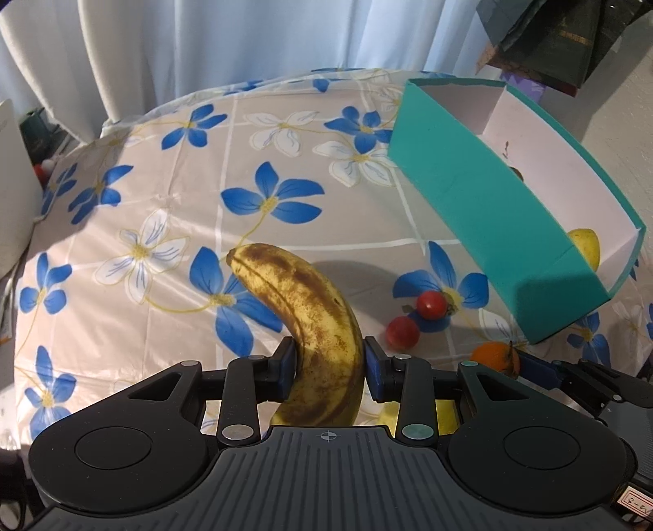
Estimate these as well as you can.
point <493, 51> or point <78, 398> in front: Point <78, 398>.
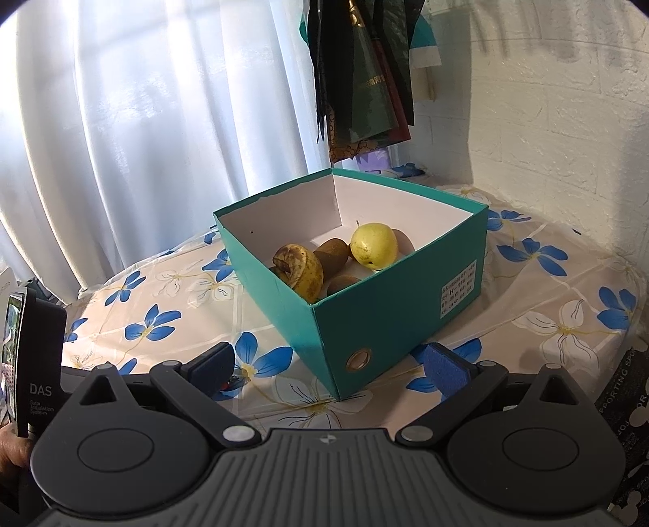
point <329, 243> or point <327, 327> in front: Point <327, 327>.
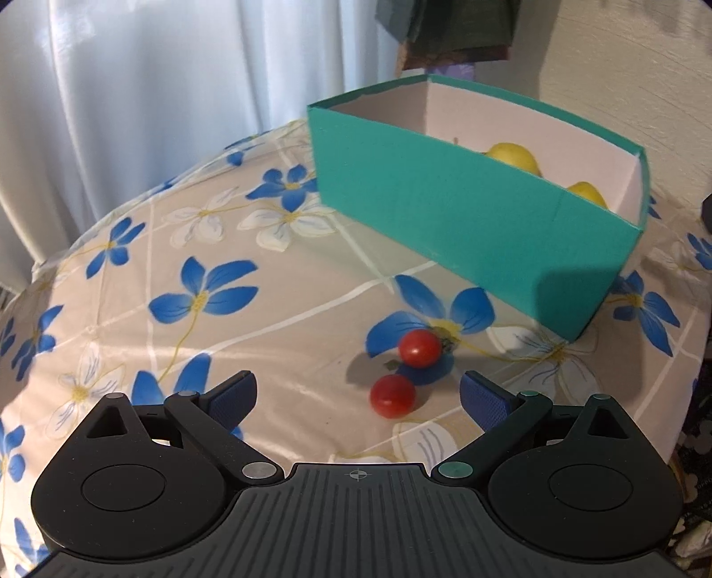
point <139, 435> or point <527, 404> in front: Point <139, 435>.
